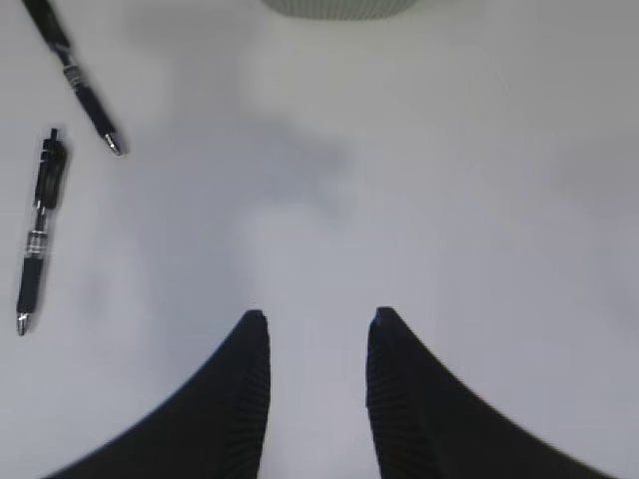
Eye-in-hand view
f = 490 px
i need the depth for the surface at (x=175, y=159)
In inches, please. Round it. 14 in.
Do you think the surface at (x=264, y=457) or the surface at (x=418, y=360) is closer to the camera? The surface at (x=418, y=360).
Give the depth of the surface at (x=597, y=27) relative to the camera. In inches, please. Round it. 15 in.
Tell me the distance from the viewpoint to the surface at (x=249, y=249). In inches, please. Round it. 14 in.
does the surface at (x=466, y=444) sit closer to the lens than the surface at (x=237, y=109) does
Return a boolean. True
